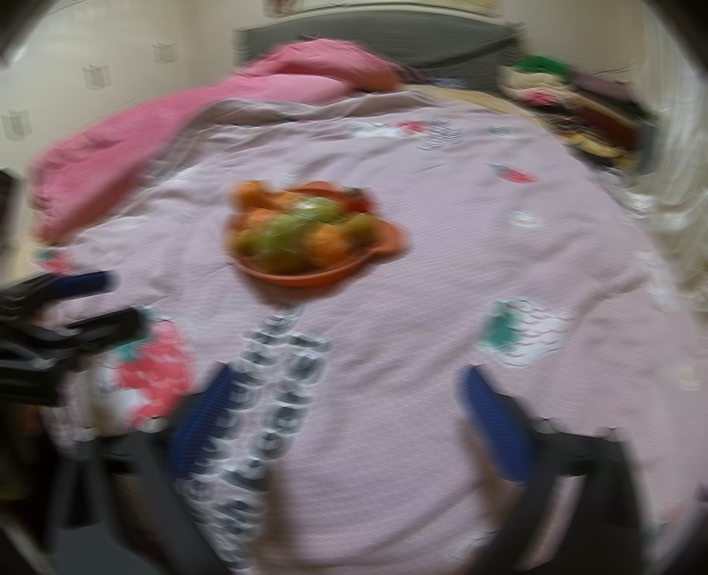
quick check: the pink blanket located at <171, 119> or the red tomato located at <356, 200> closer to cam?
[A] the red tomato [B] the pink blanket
A

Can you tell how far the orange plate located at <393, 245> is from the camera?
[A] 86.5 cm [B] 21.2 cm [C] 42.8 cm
B

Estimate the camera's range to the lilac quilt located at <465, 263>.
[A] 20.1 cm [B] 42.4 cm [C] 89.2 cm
A

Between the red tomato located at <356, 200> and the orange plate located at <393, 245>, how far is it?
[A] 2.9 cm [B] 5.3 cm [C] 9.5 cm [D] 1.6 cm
B

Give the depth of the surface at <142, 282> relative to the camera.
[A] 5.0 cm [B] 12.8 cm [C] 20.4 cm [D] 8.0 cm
C

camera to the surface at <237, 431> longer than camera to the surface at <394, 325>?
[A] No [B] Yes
A

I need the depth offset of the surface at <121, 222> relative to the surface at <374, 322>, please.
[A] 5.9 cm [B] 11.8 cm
B

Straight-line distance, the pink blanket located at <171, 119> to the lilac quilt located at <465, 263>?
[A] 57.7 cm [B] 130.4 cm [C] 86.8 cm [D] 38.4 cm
A

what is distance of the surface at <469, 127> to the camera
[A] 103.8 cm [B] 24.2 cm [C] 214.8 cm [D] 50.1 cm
D

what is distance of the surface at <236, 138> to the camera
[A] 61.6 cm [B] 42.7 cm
B

